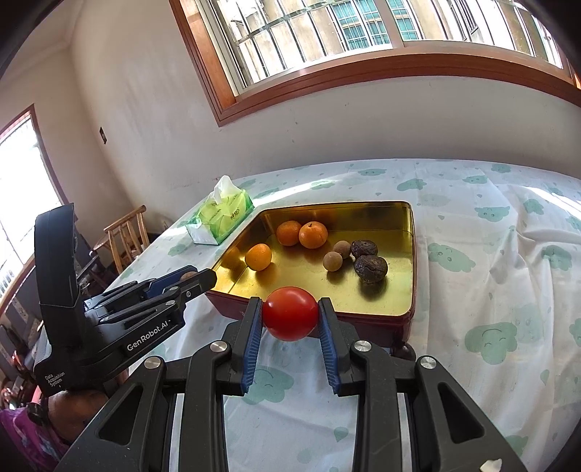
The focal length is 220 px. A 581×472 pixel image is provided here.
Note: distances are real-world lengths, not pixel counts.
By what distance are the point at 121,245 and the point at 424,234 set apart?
5.291ft

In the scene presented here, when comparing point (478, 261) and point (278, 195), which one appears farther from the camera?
point (278, 195)

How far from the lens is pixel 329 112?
60.8cm

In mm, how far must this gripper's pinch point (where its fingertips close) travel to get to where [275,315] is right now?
22

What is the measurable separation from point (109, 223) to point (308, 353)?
295.7cm

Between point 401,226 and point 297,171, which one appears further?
point 297,171

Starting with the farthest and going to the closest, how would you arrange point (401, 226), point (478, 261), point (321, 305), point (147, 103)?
1. point (147, 103)
2. point (401, 226)
3. point (478, 261)
4. point (321, 305)

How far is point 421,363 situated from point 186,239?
541 millimetres

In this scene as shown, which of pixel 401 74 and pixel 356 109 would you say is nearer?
pixel 401 74

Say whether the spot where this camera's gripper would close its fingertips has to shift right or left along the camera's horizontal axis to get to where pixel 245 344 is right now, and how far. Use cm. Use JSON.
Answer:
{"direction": "left", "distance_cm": 1.8}

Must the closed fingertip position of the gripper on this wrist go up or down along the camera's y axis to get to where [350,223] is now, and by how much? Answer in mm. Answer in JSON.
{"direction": "up", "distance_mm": 71}

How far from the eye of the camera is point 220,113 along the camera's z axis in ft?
2.59

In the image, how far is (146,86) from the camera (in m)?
0.86

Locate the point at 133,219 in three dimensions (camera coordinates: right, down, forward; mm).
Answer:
(-954, -167, 1119)

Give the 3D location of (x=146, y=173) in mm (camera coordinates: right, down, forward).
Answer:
(-1184, -605, 1494)

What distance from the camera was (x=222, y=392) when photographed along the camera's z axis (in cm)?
6.4

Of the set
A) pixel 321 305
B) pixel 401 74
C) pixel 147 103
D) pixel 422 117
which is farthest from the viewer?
pixel 147 103

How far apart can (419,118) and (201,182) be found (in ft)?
3.69

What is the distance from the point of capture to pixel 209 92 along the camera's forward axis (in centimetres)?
73.5

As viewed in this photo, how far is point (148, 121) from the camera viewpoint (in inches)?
41.71

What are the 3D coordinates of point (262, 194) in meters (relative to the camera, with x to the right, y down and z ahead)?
(-0.072, -0.140, 0.575)

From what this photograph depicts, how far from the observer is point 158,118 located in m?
1.00

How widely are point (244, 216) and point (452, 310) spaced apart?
419mm

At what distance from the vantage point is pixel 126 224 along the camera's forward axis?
109.5cm

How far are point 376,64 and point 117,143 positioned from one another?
220.7 centimetres

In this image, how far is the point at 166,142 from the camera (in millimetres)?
1107

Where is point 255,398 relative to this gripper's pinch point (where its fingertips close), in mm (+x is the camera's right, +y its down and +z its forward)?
(-34, 106, 44)
